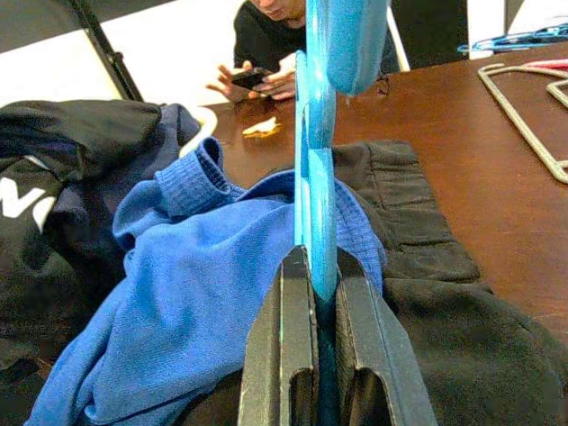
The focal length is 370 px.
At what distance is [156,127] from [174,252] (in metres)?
0.219

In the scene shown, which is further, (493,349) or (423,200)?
(423,200)

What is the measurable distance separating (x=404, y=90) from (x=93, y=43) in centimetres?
93.3

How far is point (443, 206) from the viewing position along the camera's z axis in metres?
0.289

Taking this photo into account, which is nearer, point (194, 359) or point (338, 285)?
point (338, 285)

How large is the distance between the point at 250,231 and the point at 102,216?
174 millimetres

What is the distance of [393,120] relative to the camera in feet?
1.522

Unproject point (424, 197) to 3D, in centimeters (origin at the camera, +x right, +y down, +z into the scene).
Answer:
(11.4, -1.3, 30.0)

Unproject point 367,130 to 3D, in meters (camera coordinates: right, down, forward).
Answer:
(0.105, -0.105, 0.463)

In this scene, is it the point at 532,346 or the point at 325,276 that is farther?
the point at 532,346

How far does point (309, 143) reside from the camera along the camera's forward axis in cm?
8.9

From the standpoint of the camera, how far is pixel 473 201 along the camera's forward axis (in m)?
0.283

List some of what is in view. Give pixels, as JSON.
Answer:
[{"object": "hanger", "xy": [319, 158]}]

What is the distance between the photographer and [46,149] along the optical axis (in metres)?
0.292

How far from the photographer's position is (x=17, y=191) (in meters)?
0.272

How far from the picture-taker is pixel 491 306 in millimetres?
166

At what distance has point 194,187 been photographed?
0.838 ft

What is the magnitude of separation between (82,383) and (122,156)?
0.201 meters
